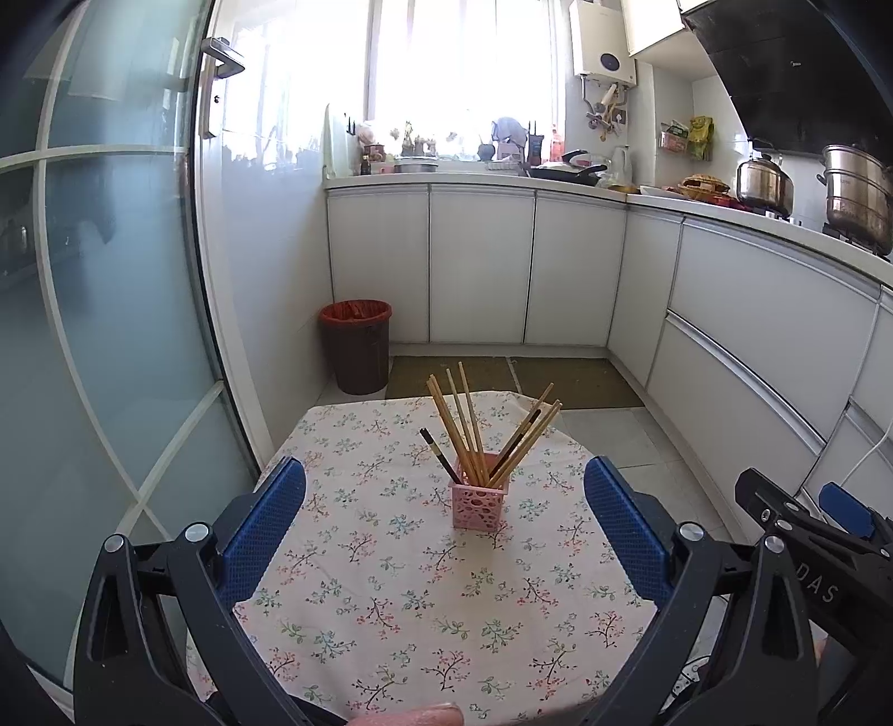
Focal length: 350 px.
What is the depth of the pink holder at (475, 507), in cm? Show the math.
Physical span ~ 7.0 cm
Opposite edges: (451, 493), (502, 504)
Span in pixels = sqrt((502 - 451)**2 + (504 - 493)**2) = 52 px
Distance = focal length * physical span / span in pixels = 350 * 7.0 / 52 = 47.1 cm
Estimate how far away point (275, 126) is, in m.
0.683
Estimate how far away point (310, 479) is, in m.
0.550
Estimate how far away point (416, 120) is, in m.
1.541
